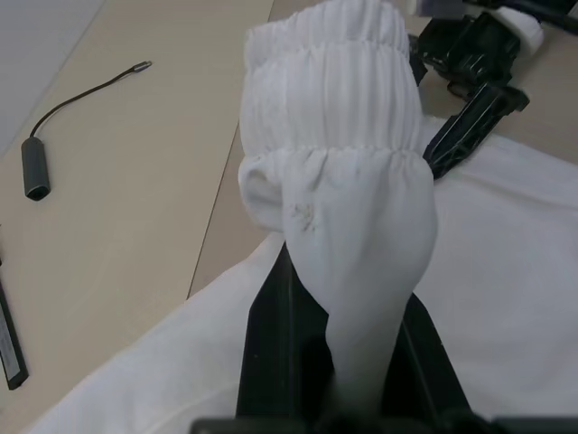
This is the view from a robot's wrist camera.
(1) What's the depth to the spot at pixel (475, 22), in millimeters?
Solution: 242 millimeters.
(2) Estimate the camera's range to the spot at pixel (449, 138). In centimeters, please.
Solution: Close to 24.2 centimeters.
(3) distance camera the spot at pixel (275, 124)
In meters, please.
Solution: The depth is 0.067 meters.
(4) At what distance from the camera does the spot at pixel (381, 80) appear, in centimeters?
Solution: Approximately 6.3 centimeters.
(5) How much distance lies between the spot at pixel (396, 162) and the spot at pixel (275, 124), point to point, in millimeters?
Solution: About 23 millimeters.
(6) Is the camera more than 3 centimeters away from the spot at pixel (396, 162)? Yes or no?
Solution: yes
